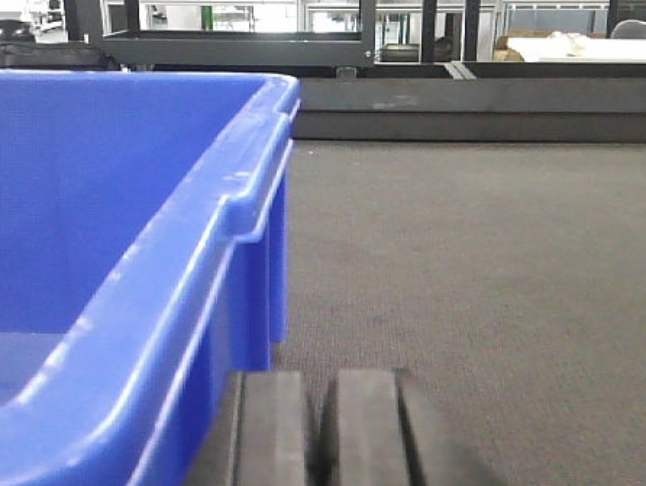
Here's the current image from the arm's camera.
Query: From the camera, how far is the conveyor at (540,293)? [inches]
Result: Roughly 21.6 inches from the viewpoint.
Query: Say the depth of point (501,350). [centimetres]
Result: Somewhere near 46.7 centimetres.
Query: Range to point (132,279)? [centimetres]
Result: The camera is 15.3 centimetres from point (132,279).
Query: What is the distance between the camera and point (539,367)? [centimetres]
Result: Depth: 44.8 centimetres.
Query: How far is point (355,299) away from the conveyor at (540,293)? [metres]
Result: Around 0.142 metres.
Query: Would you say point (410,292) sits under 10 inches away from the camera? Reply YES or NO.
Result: NO
